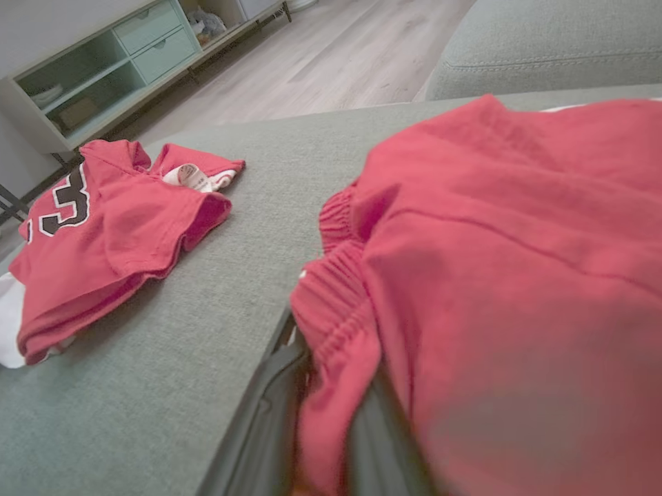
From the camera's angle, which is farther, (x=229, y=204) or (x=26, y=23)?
(x=26, y=23)

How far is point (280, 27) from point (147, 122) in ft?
4.339

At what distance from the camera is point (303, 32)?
7.513ft

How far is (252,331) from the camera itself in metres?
0.157

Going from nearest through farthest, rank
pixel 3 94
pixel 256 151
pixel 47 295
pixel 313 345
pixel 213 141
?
pixel 313 345 < pixel 47 295 < pixel 256 151 < pixel 213 141 < pixel 3 94

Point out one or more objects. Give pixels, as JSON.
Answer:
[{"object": "shorts", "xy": [531, 241]}]

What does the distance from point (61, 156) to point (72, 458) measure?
7.154 ft

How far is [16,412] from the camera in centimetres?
17.8

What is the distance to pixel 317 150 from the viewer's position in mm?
273

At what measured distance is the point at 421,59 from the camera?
134.5 centimetres

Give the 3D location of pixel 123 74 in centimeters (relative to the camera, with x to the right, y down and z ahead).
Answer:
(-109.5, -91.7, 180.0)

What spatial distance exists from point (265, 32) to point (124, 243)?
9.762 feet

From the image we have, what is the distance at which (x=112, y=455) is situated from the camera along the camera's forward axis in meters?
0.138

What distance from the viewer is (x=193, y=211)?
21.8cm

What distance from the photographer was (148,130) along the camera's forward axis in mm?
1893

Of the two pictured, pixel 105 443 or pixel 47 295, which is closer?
pixel 105 443

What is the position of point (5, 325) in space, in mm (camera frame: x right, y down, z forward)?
(-230, 54, 221)

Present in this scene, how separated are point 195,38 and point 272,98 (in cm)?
87.0
